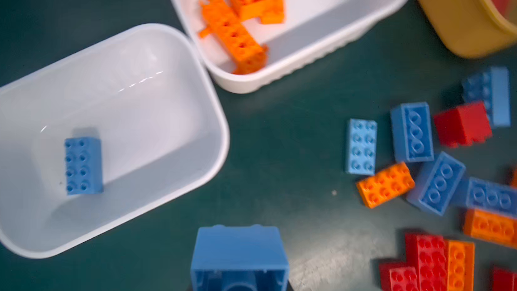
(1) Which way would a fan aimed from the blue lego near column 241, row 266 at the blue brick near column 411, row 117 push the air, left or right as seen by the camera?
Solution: right
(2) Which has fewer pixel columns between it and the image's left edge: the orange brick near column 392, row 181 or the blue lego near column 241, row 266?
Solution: the blue lego
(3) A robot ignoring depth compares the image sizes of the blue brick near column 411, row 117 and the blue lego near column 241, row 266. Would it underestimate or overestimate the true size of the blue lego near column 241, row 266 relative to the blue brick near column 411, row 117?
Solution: overestimate
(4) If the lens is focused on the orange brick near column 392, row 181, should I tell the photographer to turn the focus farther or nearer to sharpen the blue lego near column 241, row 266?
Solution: nearer
